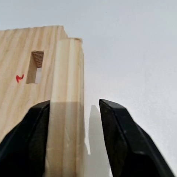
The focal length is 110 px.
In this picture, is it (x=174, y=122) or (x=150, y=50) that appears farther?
(x=150, y=50)

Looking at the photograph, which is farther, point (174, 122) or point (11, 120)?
point (174, 122)

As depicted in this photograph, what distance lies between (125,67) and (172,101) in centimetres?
5.8

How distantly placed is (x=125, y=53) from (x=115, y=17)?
6.2 centimetres

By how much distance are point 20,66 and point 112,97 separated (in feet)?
0.333

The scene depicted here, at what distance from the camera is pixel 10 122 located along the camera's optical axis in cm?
8.9

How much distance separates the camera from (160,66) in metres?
0.138

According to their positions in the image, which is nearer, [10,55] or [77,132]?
[77,132]

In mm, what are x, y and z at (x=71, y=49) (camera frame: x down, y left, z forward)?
(-34, 15, 100)

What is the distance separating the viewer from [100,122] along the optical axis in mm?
111

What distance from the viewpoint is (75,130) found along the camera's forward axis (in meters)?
0.070

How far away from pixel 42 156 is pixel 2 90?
7.6 centimetres

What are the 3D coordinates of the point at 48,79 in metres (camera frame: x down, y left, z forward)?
(-0.008, 0.039, 0.104)

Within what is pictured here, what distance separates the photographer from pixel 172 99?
0.401ft

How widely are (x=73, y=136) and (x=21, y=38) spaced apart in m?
0.122

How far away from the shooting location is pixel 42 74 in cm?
10.7

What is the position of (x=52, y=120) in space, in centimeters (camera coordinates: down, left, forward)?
(2.2, 2.4, 7.2)

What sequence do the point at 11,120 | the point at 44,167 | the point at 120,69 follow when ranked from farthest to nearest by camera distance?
the point at 120,69, the point at 11,120, the point at 44,167

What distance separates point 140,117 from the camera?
4.50 inches

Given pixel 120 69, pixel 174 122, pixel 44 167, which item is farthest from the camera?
pixel 120 69

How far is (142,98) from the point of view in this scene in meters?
0.123

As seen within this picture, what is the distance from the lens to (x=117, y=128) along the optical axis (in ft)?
0.206

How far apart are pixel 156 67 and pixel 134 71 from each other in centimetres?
2.4
